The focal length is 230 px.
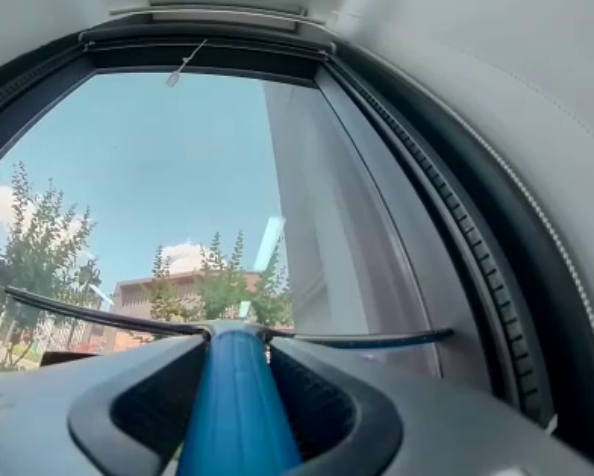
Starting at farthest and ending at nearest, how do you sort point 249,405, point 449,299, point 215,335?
point 449,299
point 215,335
point 249,405

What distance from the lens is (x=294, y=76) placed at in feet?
1.882

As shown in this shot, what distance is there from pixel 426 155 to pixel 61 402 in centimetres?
34.7

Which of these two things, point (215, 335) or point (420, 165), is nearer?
point (215, 335)

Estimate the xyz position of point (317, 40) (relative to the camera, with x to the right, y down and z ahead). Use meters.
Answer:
(0.083, -0.533, 0.513)

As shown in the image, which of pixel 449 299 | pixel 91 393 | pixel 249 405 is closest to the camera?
pixel 91 393

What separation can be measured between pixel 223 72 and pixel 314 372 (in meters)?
0.689

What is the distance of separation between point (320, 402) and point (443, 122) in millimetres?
342

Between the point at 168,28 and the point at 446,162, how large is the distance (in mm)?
655

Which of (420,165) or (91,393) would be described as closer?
(91,393)

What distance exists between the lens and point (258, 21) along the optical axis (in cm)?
87.1

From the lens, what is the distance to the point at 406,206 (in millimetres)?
284

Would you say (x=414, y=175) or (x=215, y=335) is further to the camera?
(x=414, y=175)

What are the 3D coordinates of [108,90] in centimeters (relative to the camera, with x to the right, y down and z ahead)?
(-48.0, -40.0, 40.1)

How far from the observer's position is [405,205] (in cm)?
28.7

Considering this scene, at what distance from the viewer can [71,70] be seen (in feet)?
0.978

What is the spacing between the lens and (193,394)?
0.080 m

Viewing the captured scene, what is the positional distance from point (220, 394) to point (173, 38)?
0.687 meters

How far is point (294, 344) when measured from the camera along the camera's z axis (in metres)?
0.091

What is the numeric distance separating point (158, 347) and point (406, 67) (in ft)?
1.701

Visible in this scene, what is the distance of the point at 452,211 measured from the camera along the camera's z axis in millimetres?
229

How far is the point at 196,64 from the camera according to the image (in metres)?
0.477

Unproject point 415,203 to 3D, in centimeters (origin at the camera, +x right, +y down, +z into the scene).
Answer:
(14.3, -3.9, 27.0)
